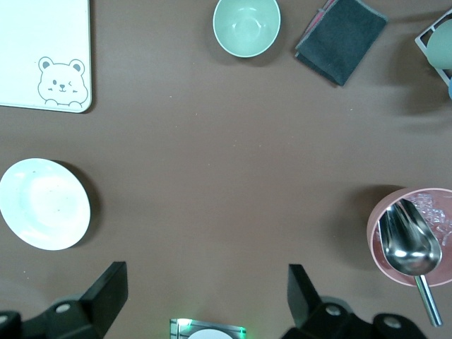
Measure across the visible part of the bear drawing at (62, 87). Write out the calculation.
Actual size: about 8.7 cm
Edge pixels: (62, 104), (63, 63)
Size in the image = sqrt((63 - 62)^2 + (104 - 63)^2) = 41 px
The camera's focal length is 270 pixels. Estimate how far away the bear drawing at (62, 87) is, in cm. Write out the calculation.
Depth = focal length * actual size / size in the image = 270 * 8.7 / 41 = 57.3 cm
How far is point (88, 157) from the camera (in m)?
0.629
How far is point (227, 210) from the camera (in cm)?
62.3
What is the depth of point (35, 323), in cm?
10.3
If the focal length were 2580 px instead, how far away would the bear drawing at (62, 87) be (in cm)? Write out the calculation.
Depth = focal length * actual size / size in the image = 2580 * 8.7 / 41 = 547.5 cm
